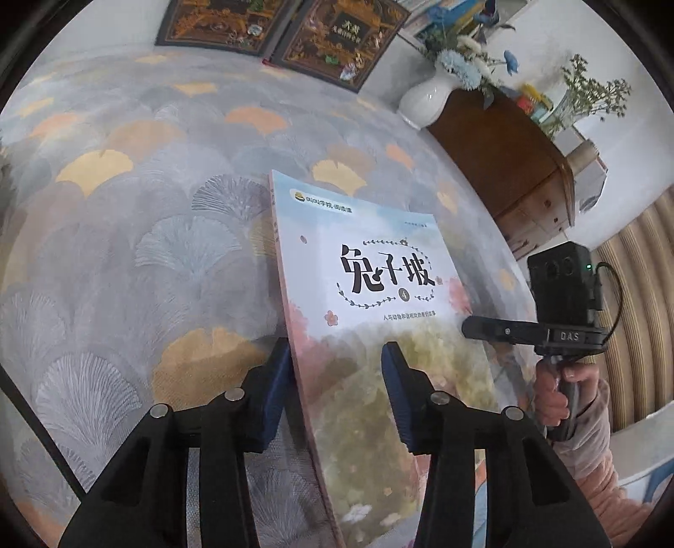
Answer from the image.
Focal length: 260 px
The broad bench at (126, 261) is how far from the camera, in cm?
9.5 centimetres
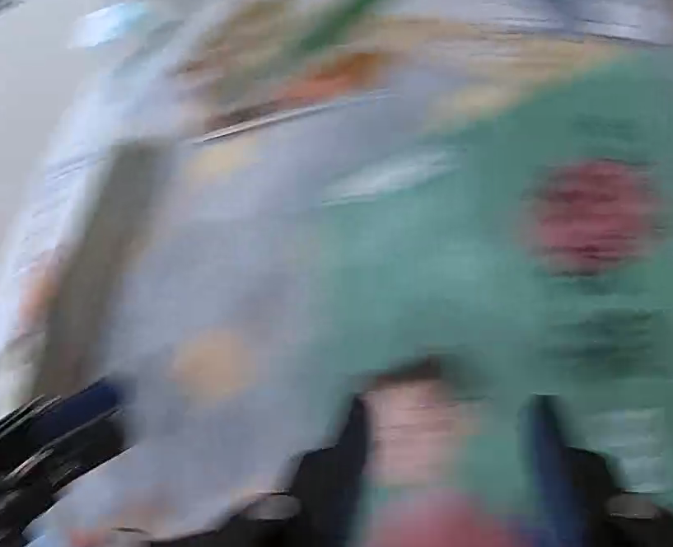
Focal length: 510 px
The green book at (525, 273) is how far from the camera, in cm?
17.0 centimetres
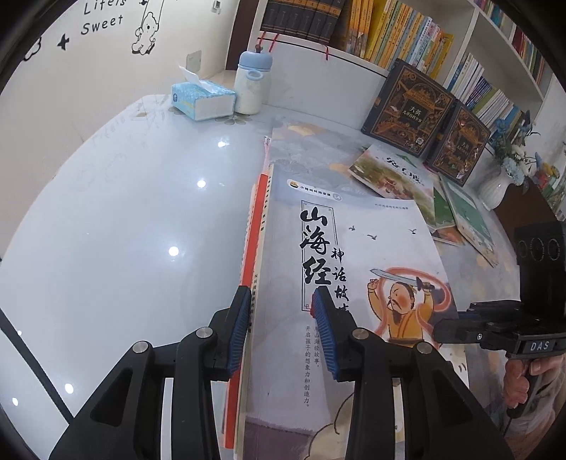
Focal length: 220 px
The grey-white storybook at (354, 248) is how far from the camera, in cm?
16.5 centimetres
